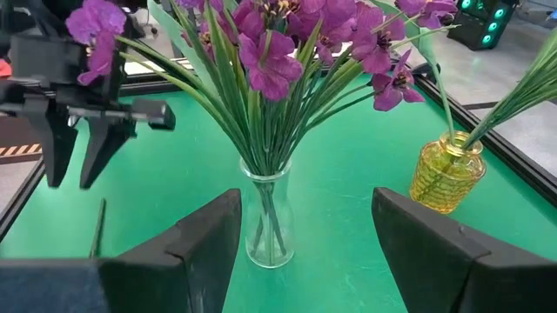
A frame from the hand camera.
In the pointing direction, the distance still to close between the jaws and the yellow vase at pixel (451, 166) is 20 centimetres.
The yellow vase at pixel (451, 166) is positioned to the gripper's right.
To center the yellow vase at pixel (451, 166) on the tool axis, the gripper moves 19 centimetres to the right and 7 centimetres down.
